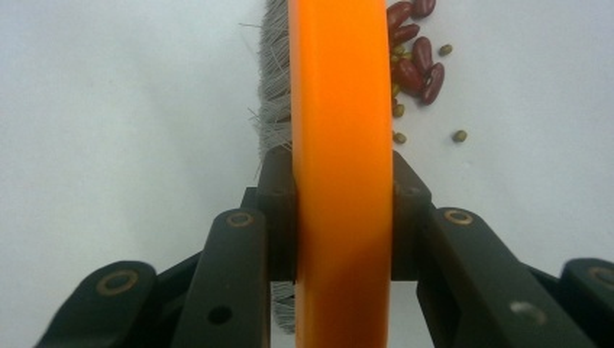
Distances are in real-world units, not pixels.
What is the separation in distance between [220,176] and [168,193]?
2.6cm

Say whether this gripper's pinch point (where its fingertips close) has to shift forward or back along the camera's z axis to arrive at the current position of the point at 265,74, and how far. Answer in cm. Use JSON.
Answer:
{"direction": "forward", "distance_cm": 2.1}

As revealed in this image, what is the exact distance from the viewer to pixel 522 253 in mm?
124

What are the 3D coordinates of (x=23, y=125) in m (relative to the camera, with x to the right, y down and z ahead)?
(-0.139, -0.024, 0.154)

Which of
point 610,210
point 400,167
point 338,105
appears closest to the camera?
point 338,105

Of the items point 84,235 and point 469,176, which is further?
point 84,235

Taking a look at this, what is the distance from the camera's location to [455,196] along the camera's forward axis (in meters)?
0.127

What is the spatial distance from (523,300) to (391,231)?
2.8 centimetres

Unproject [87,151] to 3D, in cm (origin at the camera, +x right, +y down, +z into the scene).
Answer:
(-10.5, -1.1, 14.9)

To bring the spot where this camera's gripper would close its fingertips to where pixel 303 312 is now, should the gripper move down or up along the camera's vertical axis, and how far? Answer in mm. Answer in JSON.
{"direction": "down", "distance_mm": 26}

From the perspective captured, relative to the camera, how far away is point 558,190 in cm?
12.2

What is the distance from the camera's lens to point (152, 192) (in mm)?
145

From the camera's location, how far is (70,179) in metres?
0.151

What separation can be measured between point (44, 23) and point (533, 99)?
8.79 inches

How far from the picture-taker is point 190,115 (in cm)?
14.2

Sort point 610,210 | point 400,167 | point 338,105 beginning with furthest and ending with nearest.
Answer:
point 610,210, point 400,167, point 338,105

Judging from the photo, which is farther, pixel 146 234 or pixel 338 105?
pixel 146 234

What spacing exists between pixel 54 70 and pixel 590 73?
0.767ft

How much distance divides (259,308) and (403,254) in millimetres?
41

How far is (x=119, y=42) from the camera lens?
147mm

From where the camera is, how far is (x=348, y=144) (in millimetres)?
65

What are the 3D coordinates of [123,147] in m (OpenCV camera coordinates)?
(-0.086, -0.012, 0.147)

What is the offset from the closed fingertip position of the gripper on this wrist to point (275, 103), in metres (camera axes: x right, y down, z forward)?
(-0.020, -0.033, 0.007)

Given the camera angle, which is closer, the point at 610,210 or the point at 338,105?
the point at 338,105

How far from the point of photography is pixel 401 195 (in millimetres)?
73

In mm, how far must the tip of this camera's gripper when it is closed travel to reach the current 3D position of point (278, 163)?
29

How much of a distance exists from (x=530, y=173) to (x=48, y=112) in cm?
21.8
